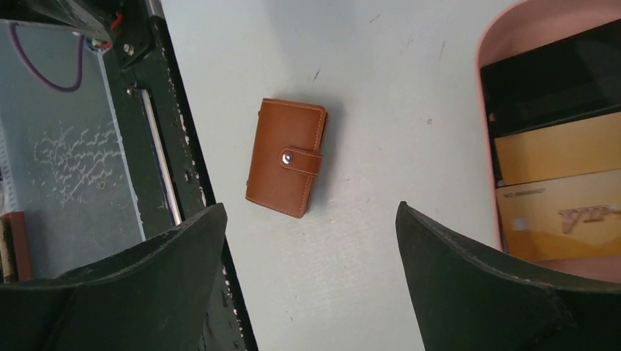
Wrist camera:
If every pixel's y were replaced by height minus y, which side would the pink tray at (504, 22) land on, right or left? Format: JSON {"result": "right"}
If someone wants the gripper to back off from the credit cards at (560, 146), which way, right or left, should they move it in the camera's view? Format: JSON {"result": "left"}
